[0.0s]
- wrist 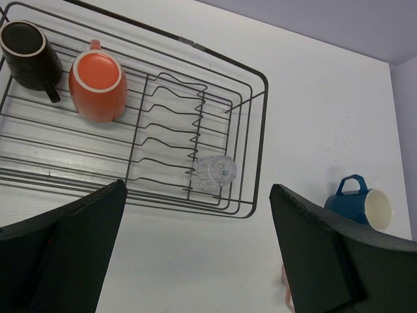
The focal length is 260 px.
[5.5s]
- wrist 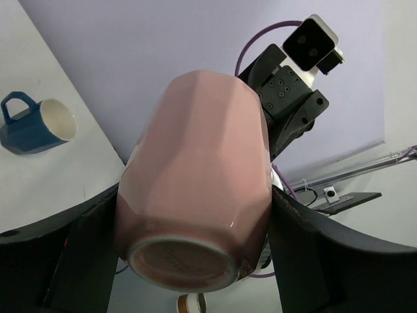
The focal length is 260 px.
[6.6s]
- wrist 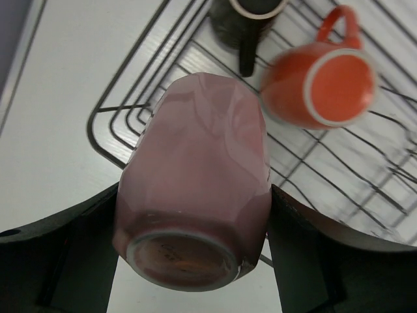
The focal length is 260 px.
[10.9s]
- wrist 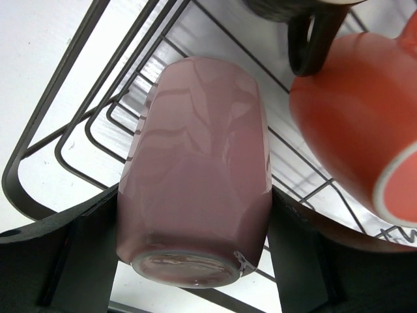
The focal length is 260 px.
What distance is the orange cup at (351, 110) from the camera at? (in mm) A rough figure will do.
122 mm
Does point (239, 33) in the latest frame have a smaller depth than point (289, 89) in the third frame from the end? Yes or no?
Yes
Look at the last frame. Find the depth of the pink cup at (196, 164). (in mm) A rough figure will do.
110 mm
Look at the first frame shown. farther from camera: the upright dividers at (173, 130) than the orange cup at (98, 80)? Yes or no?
Yes
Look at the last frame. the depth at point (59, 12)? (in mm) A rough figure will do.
179 mm
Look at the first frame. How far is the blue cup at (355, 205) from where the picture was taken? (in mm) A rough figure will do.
509 mm
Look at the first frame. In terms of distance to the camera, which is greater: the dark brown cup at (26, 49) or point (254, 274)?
Point (254, 274)
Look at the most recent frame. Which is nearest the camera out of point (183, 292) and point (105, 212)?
Point (105, 212)
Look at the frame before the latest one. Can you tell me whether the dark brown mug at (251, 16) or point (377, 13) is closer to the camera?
The dark brown mug at (251, 16)
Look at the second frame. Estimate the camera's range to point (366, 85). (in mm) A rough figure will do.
765 mm
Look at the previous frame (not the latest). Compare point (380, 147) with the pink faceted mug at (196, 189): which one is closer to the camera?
The pink faceted mug at (196, 189)
